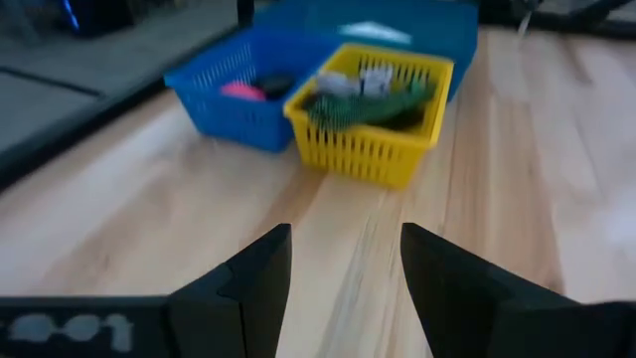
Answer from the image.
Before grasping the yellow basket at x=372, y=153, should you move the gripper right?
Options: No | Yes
Yes
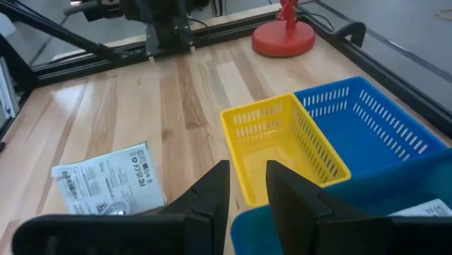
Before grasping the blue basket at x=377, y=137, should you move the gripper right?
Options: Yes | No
Yes
